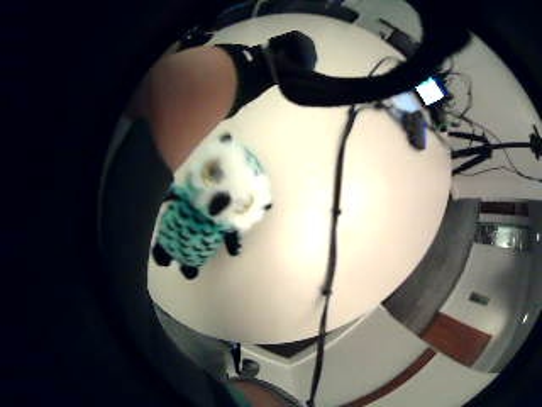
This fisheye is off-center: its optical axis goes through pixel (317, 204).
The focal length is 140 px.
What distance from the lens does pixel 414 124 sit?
197mm

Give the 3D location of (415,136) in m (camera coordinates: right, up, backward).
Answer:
(0.188, 0.132, -0.201)

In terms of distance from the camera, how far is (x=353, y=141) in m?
0.18

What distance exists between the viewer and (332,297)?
16.7cm

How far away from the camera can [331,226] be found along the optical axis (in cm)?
16.1

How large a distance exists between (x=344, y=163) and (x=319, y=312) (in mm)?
209

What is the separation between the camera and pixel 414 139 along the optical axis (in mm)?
207

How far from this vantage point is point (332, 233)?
0.529 feet

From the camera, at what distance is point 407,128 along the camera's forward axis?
21.1 cm

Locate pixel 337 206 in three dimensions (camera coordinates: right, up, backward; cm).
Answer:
(2.4, -0.1, -16.4)

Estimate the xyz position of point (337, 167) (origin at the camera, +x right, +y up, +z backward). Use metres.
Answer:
(0.025, 0.047, -0.166)

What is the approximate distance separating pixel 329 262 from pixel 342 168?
0.12m

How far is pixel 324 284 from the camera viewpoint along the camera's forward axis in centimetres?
15.7

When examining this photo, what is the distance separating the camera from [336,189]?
16.5 centimetres
